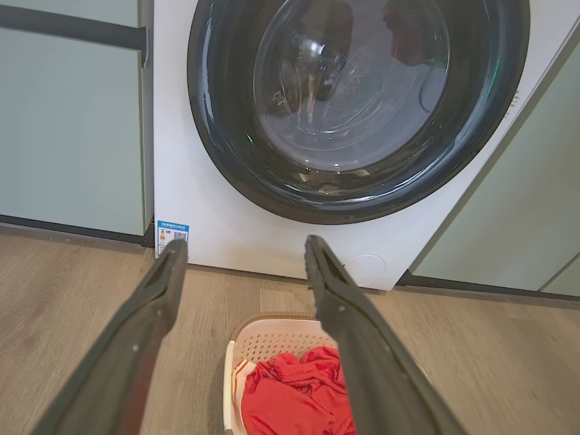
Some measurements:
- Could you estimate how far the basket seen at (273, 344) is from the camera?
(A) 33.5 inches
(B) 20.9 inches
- B
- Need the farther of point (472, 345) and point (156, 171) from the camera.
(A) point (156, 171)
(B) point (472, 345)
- B
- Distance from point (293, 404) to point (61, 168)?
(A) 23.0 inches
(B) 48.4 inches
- A
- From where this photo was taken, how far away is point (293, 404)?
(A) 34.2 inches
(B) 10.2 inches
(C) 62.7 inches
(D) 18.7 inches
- D
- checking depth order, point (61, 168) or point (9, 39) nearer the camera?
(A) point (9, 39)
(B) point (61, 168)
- A
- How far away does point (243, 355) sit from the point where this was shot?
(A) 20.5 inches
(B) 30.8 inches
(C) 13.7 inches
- A
